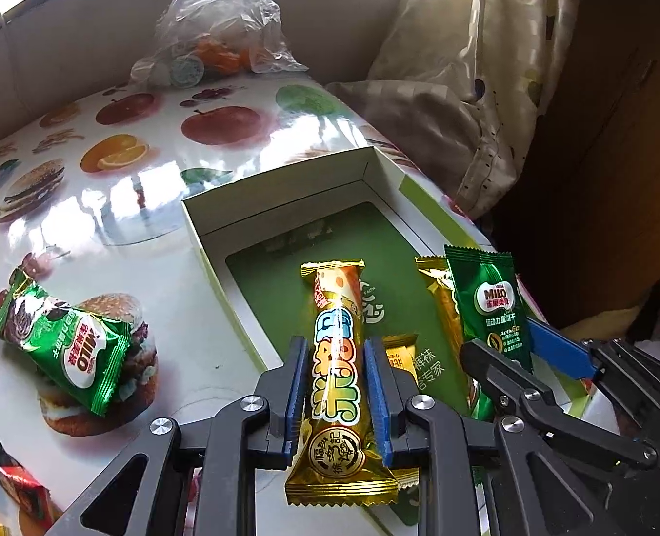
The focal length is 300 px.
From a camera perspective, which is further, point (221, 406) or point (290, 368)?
point (221, 406)

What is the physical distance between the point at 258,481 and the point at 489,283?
0.155 metres

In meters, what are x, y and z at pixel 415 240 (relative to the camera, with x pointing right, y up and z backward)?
(0.062, 0.020, -0.212)

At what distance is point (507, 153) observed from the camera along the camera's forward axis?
46.1 centimetres

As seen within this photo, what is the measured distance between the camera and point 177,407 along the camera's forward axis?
0.409 ft

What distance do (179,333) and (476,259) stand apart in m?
0.167

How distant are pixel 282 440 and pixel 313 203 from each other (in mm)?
169

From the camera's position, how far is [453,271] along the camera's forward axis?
0.146 metres

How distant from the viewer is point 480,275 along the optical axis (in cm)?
14.6

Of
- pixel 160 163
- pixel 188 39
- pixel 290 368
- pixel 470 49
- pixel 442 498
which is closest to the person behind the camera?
pixel 442 498

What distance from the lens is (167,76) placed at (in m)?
0.289

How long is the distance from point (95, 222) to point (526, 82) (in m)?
0.649

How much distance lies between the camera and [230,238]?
0.599 ft

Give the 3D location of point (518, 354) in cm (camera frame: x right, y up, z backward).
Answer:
(9.9, -4.5, -13.0)

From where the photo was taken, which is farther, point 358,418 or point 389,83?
point 389,83

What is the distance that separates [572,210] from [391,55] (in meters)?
0.563

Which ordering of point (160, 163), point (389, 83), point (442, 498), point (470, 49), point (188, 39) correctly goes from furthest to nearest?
point (389, 83)
point (470, 49)
point (188, 39)
point (160, 163)
point (442, 498)

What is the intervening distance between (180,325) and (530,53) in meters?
0.636

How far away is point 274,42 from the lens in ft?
0.954

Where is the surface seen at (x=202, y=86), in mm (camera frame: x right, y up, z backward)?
(-168, 238, -315)

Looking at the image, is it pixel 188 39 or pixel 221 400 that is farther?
pixel 188 39

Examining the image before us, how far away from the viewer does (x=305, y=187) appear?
20.4 cm

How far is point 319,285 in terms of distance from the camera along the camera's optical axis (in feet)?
0.487
